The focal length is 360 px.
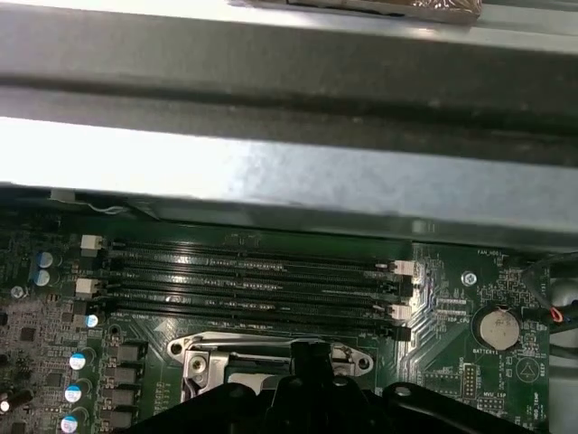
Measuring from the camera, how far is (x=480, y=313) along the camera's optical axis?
7.14 inches

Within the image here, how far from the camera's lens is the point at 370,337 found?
0.180m

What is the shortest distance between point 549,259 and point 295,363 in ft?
0.488

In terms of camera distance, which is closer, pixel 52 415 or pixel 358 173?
pixel 358 173

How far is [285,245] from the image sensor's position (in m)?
0.183

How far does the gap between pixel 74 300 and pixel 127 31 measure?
6.29 inches

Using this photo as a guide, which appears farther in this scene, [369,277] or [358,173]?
[369,277]

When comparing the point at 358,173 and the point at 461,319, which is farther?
the point at 461,319

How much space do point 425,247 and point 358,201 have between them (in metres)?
0.164

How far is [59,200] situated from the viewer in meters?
0.146

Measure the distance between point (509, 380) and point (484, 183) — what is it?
191 mm

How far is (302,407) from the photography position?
0.321 feet

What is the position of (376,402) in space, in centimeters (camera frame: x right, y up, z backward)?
(2.8, -5.6, -11.0)

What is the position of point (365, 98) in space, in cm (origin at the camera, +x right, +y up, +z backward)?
(0.8, 1.2, -3.6)

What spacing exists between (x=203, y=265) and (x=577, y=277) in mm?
209

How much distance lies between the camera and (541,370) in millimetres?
181

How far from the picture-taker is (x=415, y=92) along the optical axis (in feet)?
0.119

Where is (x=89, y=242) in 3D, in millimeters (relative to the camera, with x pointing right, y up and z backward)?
(-91, -10, -164)

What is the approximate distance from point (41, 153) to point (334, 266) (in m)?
0.157

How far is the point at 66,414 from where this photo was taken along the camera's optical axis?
0.174 metres

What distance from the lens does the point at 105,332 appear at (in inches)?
7.01
